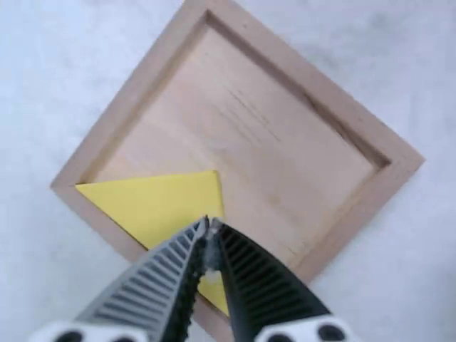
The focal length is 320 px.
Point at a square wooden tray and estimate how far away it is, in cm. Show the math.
Pixel: (313, 80)
Edge pixels: (125, 85), (334, 256)
Span in the image = sqrt((334 - 125)**2 + (256 - 85)**2) = 270 px
Physical span ~ 11.7 cm
Distance = focal length * physical span / span in the image = 320 * 11.7 / 270 = 13.9 cm
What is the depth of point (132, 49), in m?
0.143
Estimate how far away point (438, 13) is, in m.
0.127
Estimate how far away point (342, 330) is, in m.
0.077
